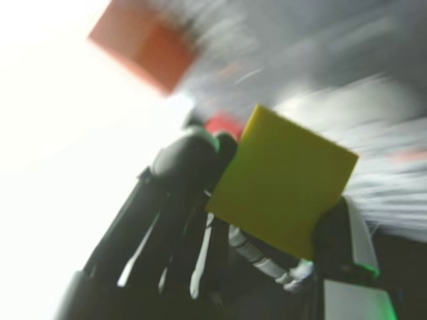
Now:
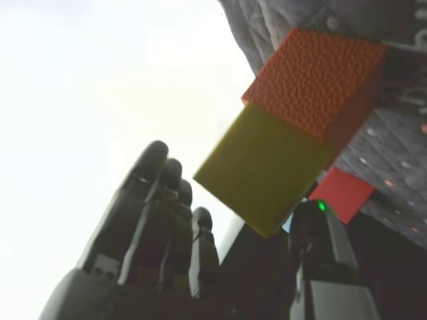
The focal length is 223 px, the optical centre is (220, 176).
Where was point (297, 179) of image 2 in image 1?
moved
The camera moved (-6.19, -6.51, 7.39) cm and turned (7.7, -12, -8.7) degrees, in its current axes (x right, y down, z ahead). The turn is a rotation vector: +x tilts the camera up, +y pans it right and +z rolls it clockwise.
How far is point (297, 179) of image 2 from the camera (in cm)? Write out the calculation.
In image 1: it moved, so can't triangulate
Estimated depth ≈ 10.1 cm
